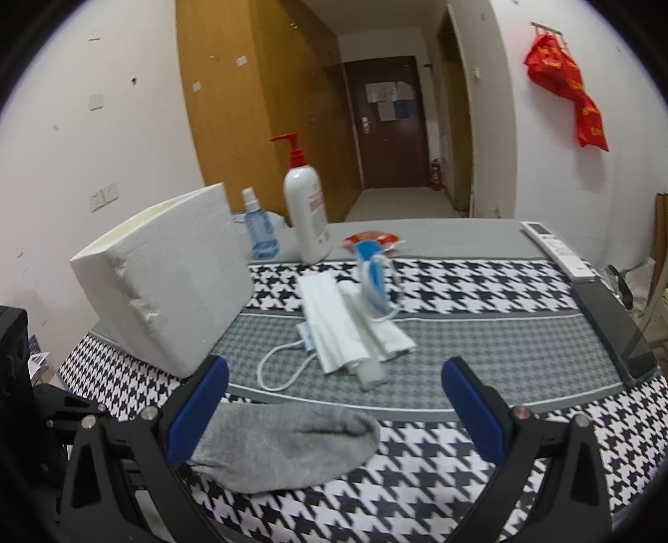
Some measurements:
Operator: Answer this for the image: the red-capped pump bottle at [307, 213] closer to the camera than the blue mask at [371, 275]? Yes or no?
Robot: No
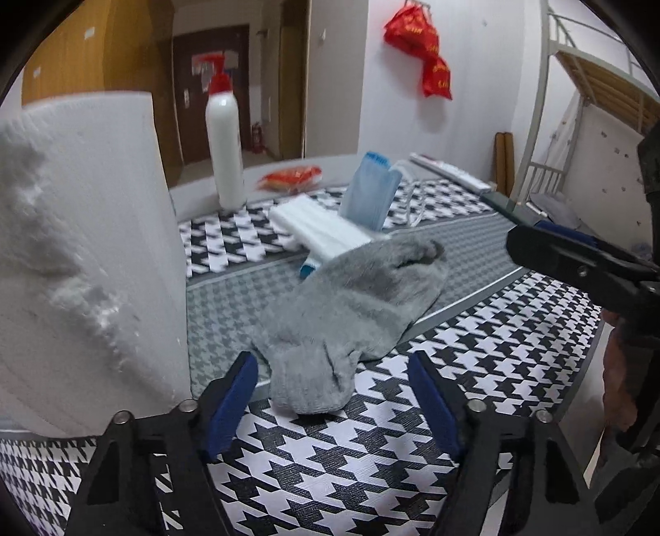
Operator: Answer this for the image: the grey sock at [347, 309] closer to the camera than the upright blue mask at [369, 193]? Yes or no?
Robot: Yes
